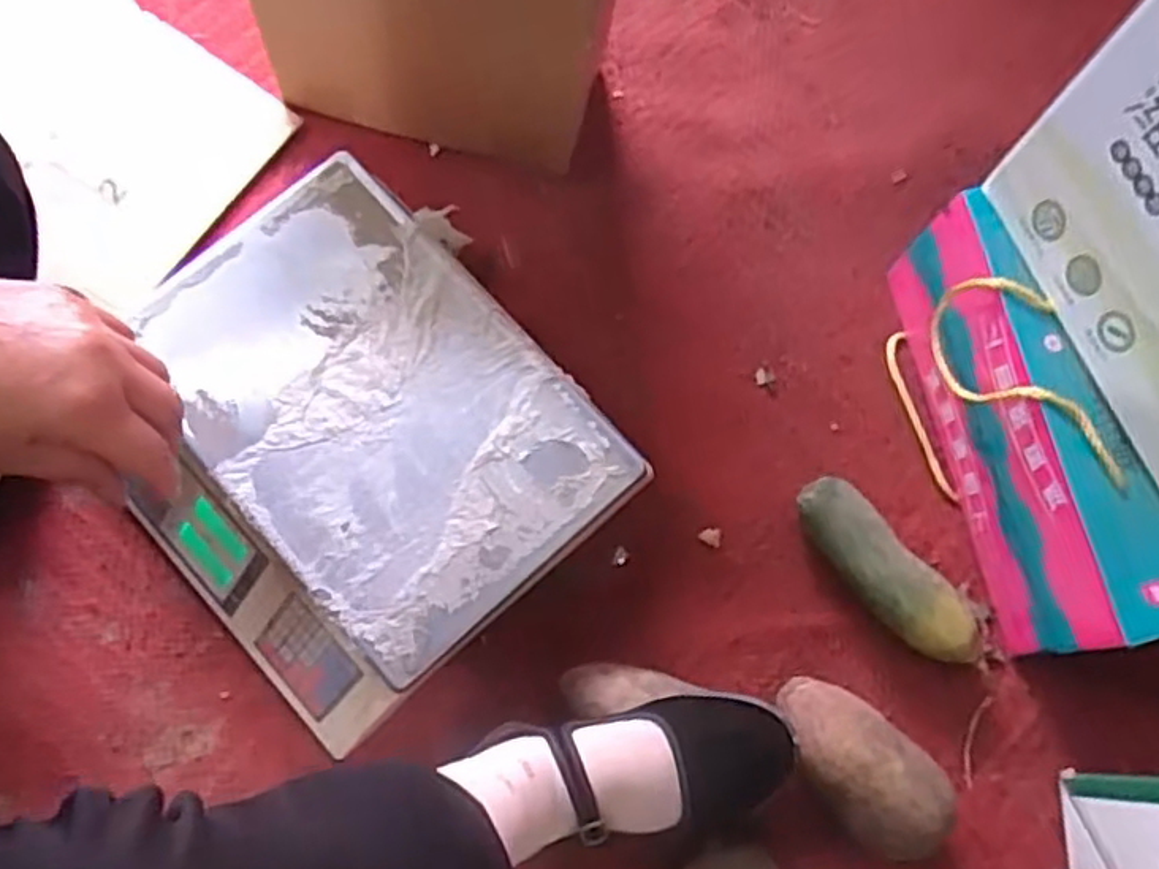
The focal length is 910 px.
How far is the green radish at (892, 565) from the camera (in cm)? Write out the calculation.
Edge pixels: (802, 488), (976, 662)
Physical size ≈ 19.0 cm
Size in pixels = √((976 - 802)² + (662 - 488)²) = 246 px
Depth = focal length × physical size / size in pixels = 910 × 19.0 / 246 = 70.3 cm
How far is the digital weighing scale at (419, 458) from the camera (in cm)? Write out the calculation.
Edge pixels: (177, 272), (494, 619)
Physical size ≈ 34.9 cm
Size in pixels = √((494 - 177)² + (619 - 272)²) = 470 px
Depth = focal length × physical size / size in pixels = 910 × 34.9 / 470 = 67.6 cm
